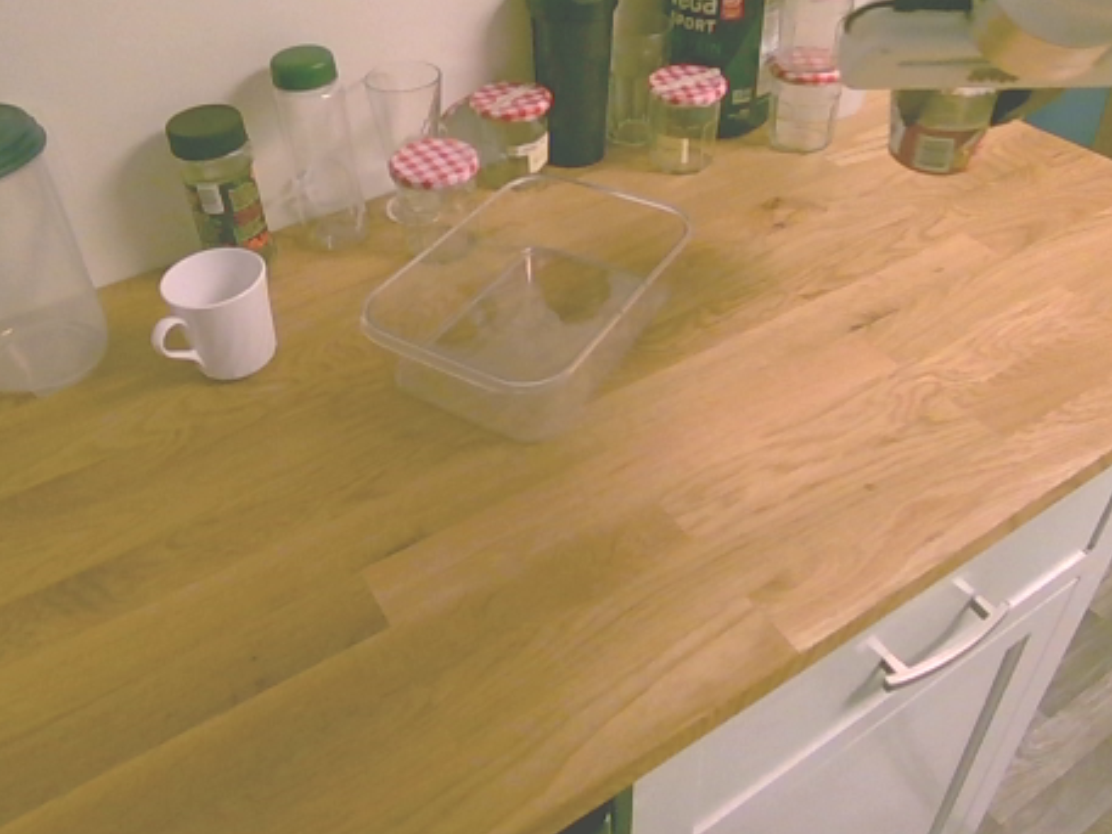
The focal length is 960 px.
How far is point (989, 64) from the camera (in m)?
0.524
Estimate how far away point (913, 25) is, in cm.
54.7
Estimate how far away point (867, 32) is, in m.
0.553
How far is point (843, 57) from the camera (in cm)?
57.5
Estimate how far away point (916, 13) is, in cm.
53.3
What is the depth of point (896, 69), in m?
0.579
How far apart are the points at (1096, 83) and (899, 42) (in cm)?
14.3
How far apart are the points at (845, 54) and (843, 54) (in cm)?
0.4
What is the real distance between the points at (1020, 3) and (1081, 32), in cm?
3.2
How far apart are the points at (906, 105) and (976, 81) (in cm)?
6.8
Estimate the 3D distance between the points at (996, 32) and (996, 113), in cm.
19.0
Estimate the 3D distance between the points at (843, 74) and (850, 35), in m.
0.030
